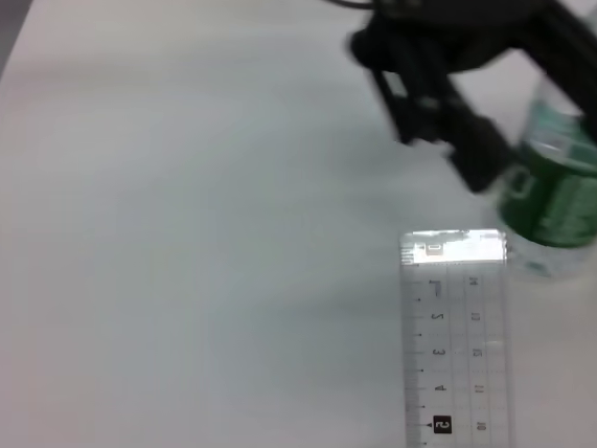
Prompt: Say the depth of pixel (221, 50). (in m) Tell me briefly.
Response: I'd say 0.545 metres.

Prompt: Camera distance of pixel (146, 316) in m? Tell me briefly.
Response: The camera is 0.341 metres from pixel (146, 316).

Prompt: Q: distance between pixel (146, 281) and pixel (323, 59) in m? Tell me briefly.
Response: Roughly 0.271 metres in a straight line.

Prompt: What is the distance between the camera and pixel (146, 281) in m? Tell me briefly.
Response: Looks like 0.359 metres.

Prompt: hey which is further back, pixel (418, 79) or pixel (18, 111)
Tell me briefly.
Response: Pixel (18, 111), I'd say.

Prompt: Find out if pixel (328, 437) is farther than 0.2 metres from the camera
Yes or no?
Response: Yes

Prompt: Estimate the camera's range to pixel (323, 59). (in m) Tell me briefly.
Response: It's roughly 0.538 metres from the lens.

